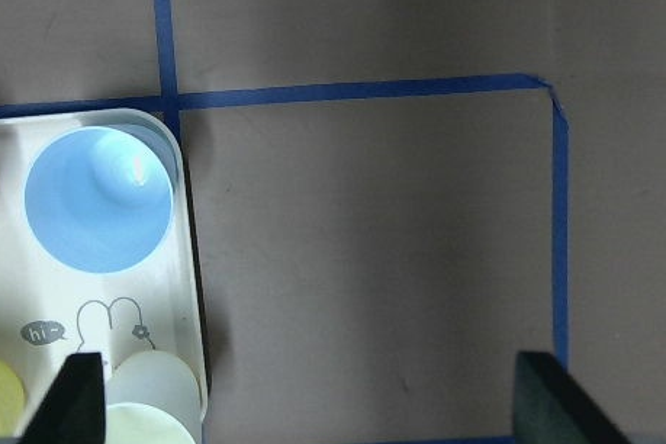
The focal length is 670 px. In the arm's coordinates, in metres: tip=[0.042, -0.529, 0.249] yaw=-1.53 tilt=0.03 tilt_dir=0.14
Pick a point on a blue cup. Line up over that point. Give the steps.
Blue cup: pixel (96, 187)
Where the gripper would land: (288, 180)
Error right in the image ~ -0.119 m
Error up in the image ~ -0.001 m
Image right, in the arm's axes = (cos(yaw), sin(yaw)) = (cos(-1.53), sin(-1.53)) = (0.041, -0.999)
Image up, in the arm's axes = (-sin(yaw), cos(yaw)) = (0.999, 0.041)
Move = error right * image right + error up * image up = -0.119 * (0.041, -0.999) + (-0.001) * (0.999, 0.041) = (-0.006, 0.119) m
Goal = tip + move = (0.042, -0.529) + (-0.006, 0.119) = (0.036, -0.410) m
Length of the move = sqrt((-0.006)**2 + 0.119**2) = 0.119 m
Already lined up (within 0.02 m)? 0.119 >= 0.02, so no
